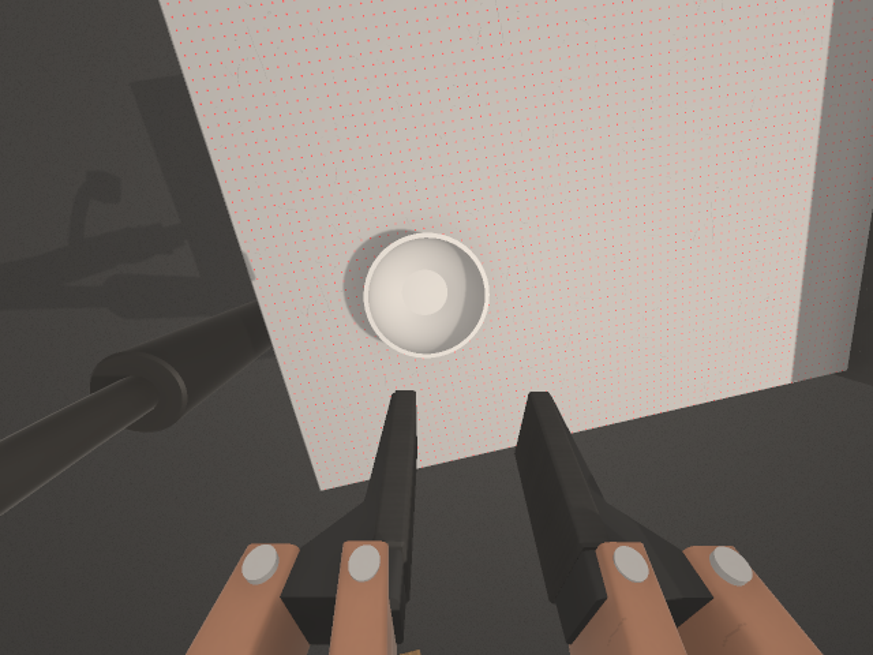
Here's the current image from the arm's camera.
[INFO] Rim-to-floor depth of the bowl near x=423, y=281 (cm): 3.8
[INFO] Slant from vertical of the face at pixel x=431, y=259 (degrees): 56
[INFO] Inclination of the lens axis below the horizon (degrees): 75
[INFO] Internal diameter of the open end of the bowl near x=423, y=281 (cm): 11.3
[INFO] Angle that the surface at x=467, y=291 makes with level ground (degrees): 43
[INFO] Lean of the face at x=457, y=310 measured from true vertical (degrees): 53
